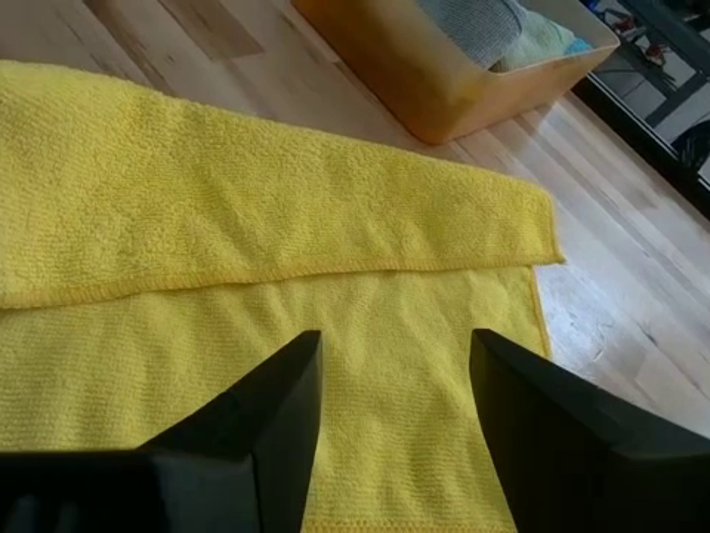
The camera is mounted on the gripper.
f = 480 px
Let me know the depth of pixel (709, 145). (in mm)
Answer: I'd say 464 mm.
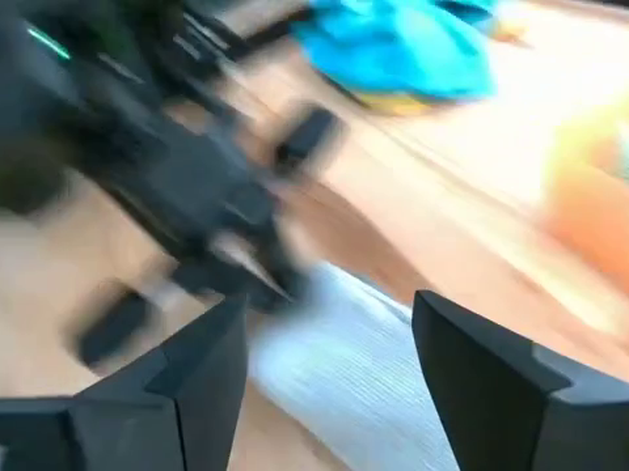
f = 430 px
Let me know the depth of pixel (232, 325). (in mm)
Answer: I'd say 83 mm.
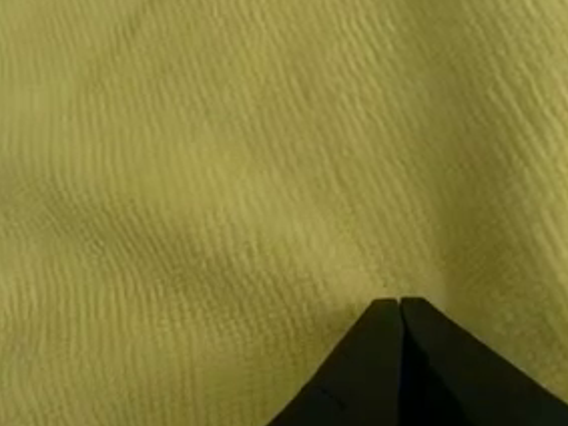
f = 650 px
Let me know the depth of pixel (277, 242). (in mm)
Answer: I'd say 110 mm.
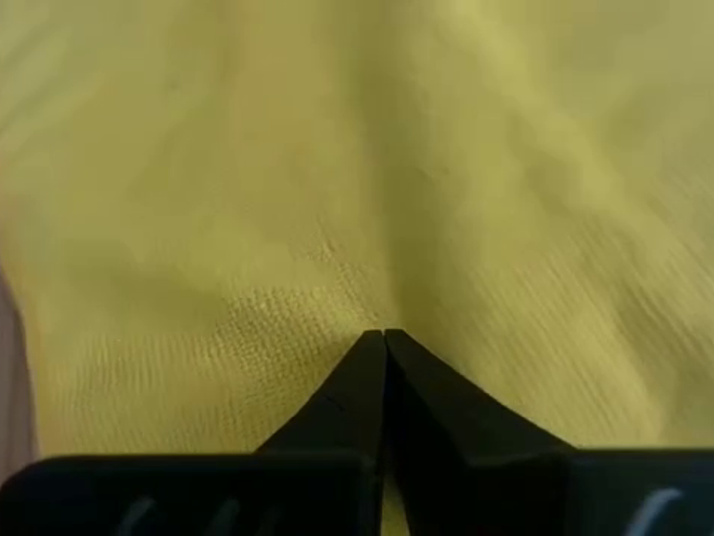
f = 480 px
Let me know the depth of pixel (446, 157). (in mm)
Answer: I'd say 113 mm.
